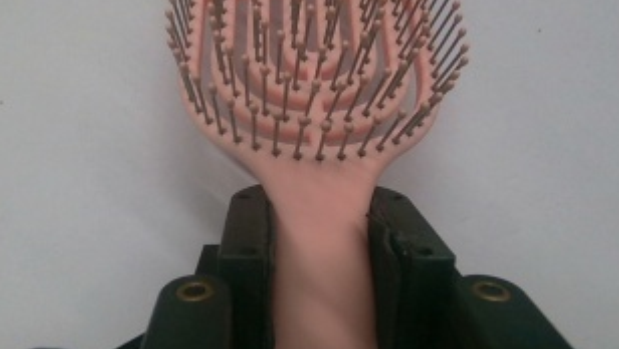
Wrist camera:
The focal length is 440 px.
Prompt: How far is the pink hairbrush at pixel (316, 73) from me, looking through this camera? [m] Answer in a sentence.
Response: The range from the camera to the pink hairbrush at pixel (316, 73) is 0.09 m.

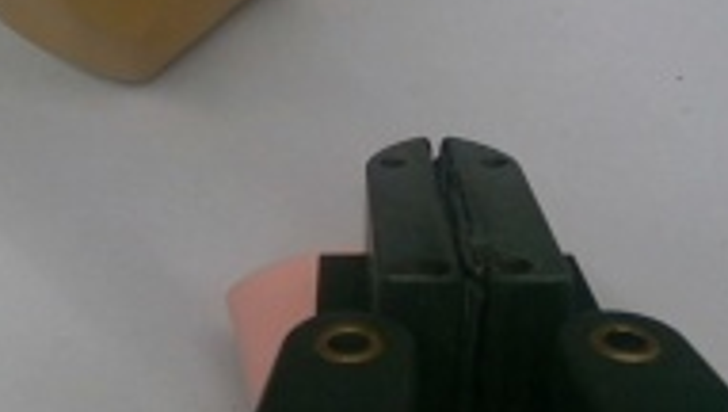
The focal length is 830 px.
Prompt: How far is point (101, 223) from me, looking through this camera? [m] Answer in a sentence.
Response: The range from the camera to point (101, 223) is 0.16 m.

